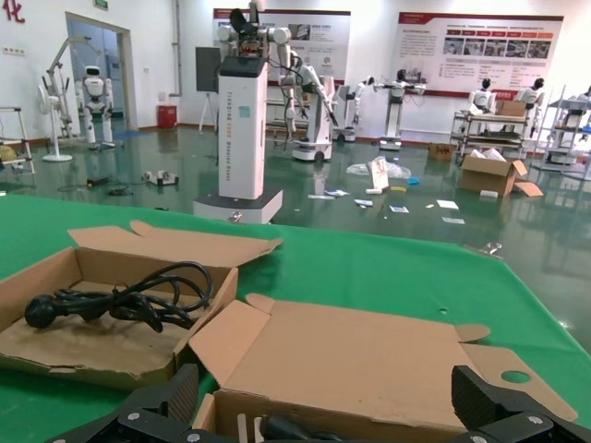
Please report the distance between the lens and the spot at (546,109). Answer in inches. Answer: 220.8 inches
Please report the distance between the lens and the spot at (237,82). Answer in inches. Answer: 95.4 inches
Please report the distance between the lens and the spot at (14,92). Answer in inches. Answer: 187.0 inches
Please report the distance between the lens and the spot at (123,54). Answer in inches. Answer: 247.5 inches
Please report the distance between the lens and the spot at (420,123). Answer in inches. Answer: 254.9 inches
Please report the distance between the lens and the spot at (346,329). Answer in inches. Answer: 17.2 inches
